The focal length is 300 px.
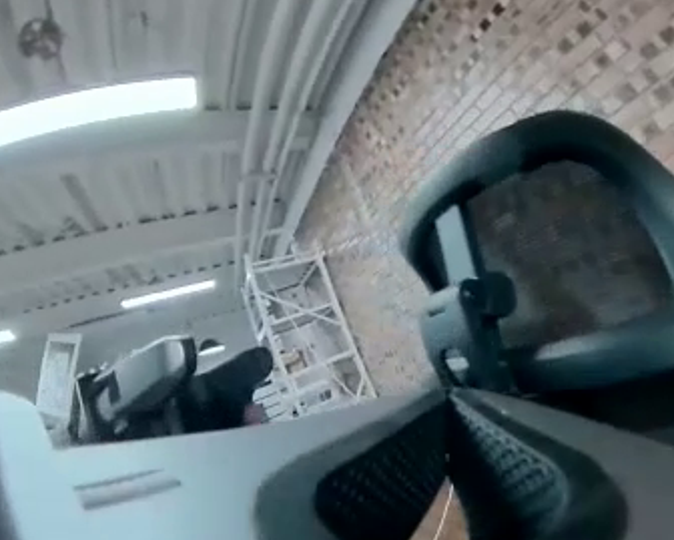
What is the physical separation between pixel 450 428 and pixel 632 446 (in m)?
0.06

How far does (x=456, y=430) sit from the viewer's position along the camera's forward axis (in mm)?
93

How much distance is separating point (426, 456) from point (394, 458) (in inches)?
0.71

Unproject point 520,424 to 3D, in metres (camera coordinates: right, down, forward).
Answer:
(0.048, 0.046, 0.071)

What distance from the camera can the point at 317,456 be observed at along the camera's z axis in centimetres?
7.5

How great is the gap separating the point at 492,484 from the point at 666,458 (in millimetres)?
51

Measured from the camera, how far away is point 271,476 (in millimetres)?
68

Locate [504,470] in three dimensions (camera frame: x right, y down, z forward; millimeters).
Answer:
(43, 60, 70)

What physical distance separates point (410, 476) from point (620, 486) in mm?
61

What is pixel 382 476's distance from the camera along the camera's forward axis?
3.08 inches

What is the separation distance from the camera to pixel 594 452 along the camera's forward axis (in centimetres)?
5.0

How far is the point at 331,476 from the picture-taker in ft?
0.22

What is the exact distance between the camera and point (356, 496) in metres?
0.07

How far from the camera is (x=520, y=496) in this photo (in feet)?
0.21
